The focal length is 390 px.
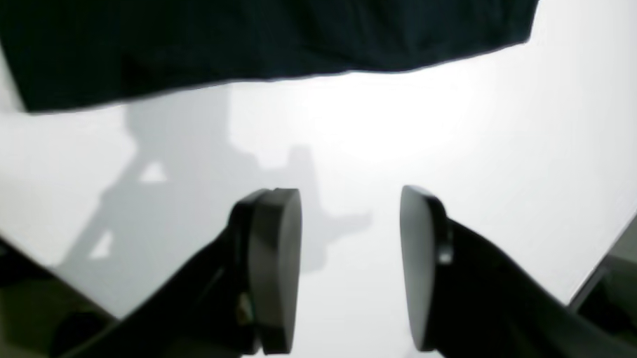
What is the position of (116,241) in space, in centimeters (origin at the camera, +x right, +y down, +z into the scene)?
(-10.1, 3.2, 19.8)

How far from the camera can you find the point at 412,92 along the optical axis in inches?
10.75

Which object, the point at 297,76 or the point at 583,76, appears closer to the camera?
the point at 297,76

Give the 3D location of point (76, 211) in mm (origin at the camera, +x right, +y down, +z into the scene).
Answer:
(-112, 15, 186)

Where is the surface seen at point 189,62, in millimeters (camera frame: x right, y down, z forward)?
(-60, -55, 192)

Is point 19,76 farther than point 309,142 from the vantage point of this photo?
No

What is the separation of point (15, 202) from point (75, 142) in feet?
0.115

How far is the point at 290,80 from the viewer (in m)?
0.223

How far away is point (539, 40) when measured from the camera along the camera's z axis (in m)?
0.333

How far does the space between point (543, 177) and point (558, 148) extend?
36 millimetres

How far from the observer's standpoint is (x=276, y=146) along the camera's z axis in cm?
23.0

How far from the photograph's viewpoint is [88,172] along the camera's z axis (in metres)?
0.184

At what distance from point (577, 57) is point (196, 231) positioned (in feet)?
1.280

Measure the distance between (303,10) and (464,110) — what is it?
16.0 cm

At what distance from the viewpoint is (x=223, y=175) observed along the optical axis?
0.218 metres

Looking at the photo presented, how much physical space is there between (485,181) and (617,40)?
0.237 metres

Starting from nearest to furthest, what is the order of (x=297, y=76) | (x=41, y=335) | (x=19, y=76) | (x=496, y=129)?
(x=19, y=76) → (x=297, y=76) → (x=496, y=129) → (x=41, y=335)

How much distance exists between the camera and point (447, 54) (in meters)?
0.280

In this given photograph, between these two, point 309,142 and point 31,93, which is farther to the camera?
point 309,142

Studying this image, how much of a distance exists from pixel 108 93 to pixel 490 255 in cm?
17.1

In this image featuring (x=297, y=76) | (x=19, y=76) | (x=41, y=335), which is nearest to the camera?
(x=19, y=76)

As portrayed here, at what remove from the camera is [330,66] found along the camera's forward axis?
0.233 meters

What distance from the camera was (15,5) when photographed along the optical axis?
15.5cm
